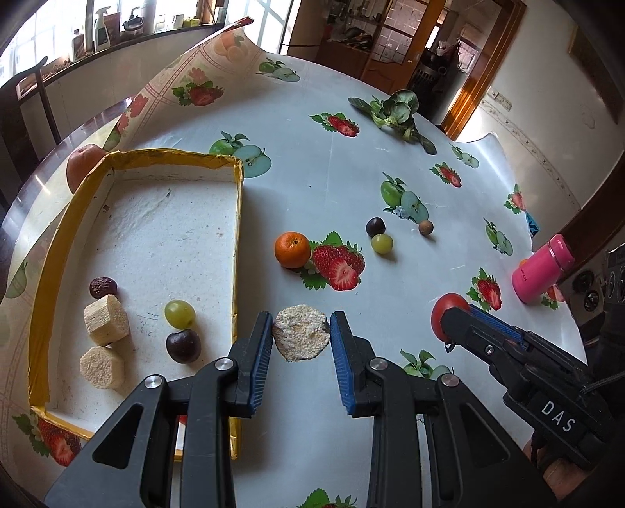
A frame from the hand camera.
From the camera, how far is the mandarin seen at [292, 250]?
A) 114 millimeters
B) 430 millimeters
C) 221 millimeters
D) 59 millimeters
C) 221 millimeters
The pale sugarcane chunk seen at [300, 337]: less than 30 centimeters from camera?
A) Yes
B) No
A) Yes
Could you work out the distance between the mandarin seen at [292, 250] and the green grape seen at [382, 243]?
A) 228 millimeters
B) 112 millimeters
B) 112 millimeters
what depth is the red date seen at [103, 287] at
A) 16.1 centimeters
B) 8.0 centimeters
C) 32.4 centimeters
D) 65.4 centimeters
A) 16.1 centimeters
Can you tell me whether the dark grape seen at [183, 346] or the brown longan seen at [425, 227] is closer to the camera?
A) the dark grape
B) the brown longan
A) the dark grape
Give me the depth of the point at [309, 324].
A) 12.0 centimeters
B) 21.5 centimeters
A) 12.0 centimeters
